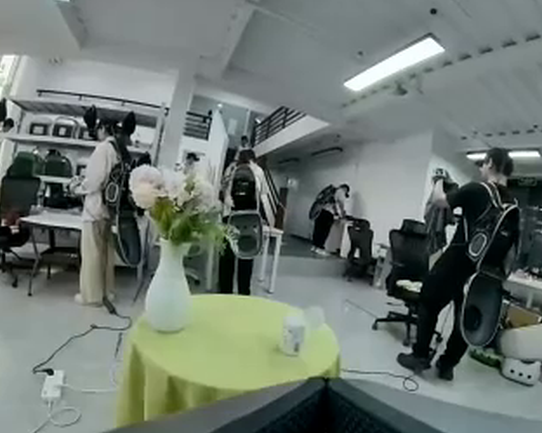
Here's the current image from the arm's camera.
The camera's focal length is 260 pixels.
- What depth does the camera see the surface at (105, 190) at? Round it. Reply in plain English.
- 6 feet, roughly.
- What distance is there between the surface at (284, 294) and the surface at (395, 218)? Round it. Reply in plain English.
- Estimated: 8 feet.
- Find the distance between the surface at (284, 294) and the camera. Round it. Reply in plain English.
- About 10 feet from the camera.
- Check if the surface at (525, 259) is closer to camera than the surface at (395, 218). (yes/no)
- yes
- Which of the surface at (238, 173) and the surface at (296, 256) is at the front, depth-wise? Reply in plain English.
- The surface at (238, 173), by the look of it.
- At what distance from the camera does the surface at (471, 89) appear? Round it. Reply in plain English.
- About 8 feet from the camera.
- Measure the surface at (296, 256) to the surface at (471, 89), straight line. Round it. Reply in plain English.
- Roughly 11 feet in a straight line.
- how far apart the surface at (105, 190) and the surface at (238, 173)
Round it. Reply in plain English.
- Straight line: 4 feet.
